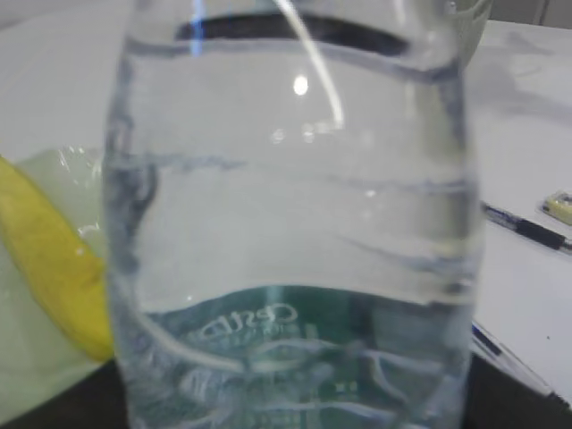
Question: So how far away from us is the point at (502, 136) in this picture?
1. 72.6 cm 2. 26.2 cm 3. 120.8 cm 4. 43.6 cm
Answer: 4. 43.6 cm

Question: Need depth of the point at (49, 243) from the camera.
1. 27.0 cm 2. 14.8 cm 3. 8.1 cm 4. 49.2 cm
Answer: 1. 27.0 cm

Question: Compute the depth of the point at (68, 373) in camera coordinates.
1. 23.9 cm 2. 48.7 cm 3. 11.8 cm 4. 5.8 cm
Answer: 1. 23.9 cm

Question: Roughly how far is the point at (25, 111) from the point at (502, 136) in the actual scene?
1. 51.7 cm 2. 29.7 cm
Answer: 1. 51.7 cm

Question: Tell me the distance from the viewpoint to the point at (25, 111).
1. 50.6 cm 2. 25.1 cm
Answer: 1. 50.6 cm

